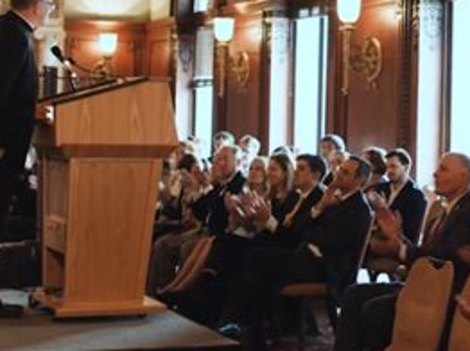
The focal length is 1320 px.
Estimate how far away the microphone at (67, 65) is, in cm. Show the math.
Edge pixels: (53, 44), (75, 88)
Real size parallel to the image plane ≈ 20.8 cm
Size in pixels = √((75 - 53)² + (88 - 44)²) = 49 px
Distance = focal length · real size / size in pixels = 1320 · 20.8 / 49 = 560.3 cm
